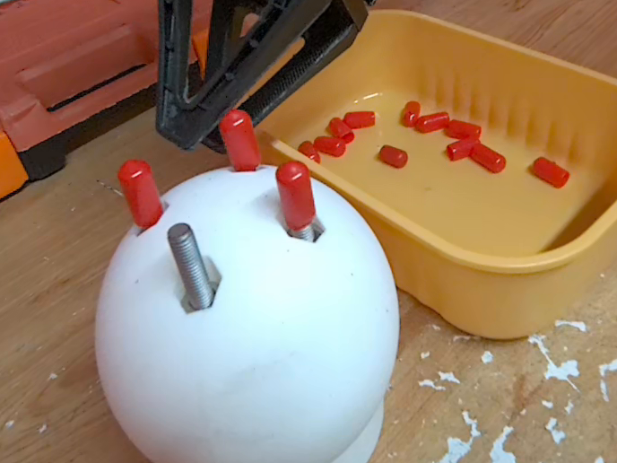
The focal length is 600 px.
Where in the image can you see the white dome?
[249,388]

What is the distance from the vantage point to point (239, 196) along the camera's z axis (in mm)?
215

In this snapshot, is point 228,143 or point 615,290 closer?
point 228,143

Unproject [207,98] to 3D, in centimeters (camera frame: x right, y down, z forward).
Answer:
(-4.1, -5.3, 25.1)

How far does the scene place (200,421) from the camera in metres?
0.195

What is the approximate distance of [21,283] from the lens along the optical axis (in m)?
0.378

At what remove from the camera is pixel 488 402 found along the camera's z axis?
27.8 centimetres

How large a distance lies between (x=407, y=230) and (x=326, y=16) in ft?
0.307

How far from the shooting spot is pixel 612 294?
30.8 centimetres

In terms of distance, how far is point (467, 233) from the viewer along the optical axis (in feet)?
1.144

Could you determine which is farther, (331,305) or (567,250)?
(567,250)

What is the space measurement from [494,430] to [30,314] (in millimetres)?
258

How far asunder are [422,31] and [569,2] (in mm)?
226

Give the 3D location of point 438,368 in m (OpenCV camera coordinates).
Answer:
(0.064, 0.061, 0.293)

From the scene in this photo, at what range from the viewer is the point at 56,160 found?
44.6cm

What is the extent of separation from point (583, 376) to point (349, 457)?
119 mm

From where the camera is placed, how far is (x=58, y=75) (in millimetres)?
460

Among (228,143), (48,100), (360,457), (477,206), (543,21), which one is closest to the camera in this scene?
(228,143)
